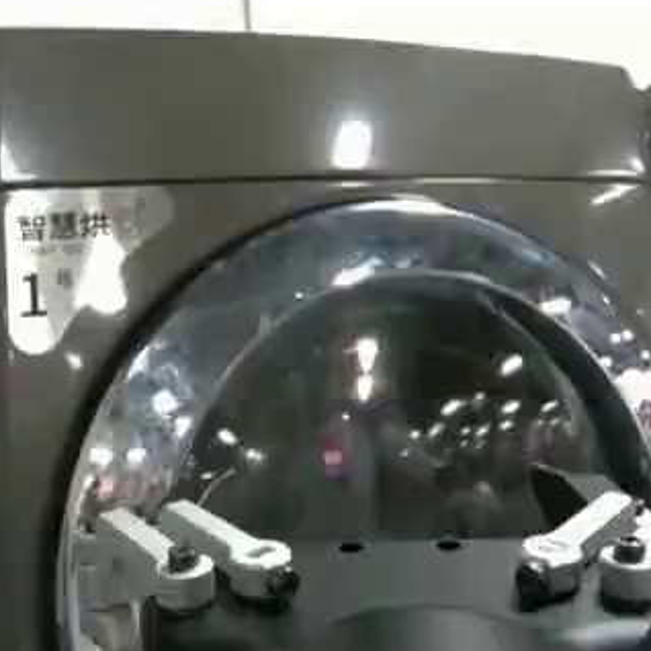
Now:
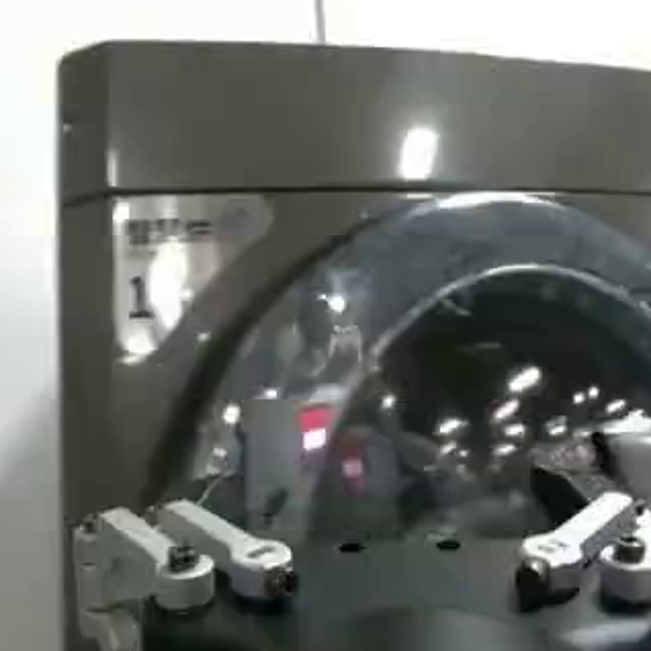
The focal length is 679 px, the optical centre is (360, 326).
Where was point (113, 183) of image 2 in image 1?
[6, 177]
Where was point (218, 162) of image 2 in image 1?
[115, 154]
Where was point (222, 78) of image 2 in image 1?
[118, 67]
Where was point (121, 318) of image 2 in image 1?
[15, 317]
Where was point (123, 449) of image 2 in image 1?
[21, 453]
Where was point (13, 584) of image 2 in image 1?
out of view
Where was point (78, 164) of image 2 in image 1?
out of view
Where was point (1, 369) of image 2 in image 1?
out of view
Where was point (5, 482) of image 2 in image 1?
out of view
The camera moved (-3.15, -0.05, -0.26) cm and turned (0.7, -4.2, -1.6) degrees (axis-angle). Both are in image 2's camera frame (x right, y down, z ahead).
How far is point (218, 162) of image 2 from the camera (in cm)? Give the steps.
In image 1: (115, 154)
Lens distortion: small
Corrected for the turn = (115, 154) rotated by (-0.7, 4.2, 1.6) degrees = (175, 161)
Shift in x = 175 - 218 = -43 px
Pixels from centre = 175 - 360 = -185 px
Depth = (focal length * move right - pixels from centre * move ahead) / shift = (679 * (-3.15) - (-185) * (-0.26)) / (-43) = (-2138.85 - 48.1) / (-43) = -2186.95 / (-43) = 50.9 cm
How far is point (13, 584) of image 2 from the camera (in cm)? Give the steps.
In image 1: out of view, so can't triangulate
Depth by eye: about 101.4 cm
